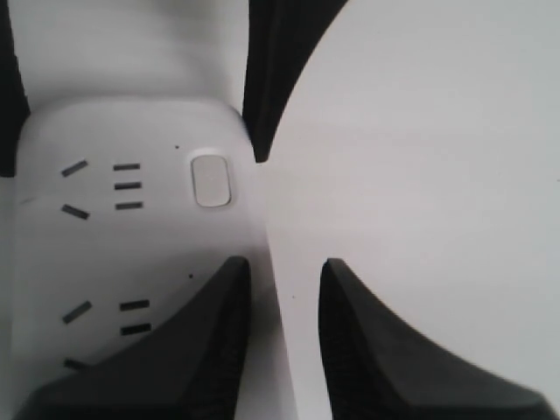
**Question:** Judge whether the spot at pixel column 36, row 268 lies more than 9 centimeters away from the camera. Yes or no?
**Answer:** Yes.

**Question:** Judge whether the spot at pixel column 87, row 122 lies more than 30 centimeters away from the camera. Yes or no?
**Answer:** No.

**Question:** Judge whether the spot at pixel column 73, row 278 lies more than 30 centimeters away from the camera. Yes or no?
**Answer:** No.

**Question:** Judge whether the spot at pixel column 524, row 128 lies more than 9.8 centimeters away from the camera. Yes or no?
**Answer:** Yes.

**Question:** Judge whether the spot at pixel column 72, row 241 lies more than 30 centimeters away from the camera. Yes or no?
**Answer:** No.

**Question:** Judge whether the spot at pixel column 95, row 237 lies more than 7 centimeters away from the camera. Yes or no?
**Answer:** Yes.

